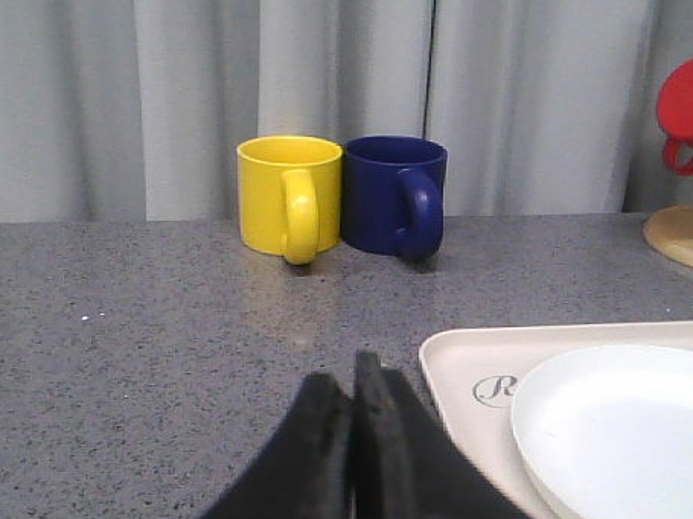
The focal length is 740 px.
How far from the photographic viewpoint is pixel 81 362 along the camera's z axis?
1.538ft

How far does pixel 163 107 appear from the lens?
2.125 ft

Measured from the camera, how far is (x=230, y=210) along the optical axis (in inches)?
27.93

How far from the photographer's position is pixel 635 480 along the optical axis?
37.8cm

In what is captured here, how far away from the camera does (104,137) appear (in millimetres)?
687

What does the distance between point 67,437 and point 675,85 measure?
0.50 metres

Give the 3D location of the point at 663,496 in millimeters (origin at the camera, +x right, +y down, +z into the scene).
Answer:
(154, 116, 367)

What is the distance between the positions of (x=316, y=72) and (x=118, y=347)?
301 mm

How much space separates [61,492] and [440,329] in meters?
0.26

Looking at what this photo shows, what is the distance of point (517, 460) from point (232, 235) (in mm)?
354

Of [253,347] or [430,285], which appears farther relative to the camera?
[430,285]

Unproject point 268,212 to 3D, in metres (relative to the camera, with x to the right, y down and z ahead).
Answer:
(-0.063, -0.039, 0.609)

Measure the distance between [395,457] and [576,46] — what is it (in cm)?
64.3

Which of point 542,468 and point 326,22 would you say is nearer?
point 542,468

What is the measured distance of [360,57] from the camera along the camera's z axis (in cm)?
66.6

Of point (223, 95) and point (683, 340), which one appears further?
point (223, 95)

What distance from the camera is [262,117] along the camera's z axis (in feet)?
2.17

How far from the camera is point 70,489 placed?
1.198 feet

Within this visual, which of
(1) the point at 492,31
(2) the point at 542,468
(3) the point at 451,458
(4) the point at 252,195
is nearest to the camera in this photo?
(3) the point at 451,458

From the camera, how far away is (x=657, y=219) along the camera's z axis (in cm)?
68.7

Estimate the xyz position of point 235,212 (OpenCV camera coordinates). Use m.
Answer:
(-0.106, -0.045, 0.710)

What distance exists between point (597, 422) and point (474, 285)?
0.18m

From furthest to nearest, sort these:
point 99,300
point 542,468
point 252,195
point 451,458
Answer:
point 252,195 → point 99,300 → point 542,468 → point 451,458
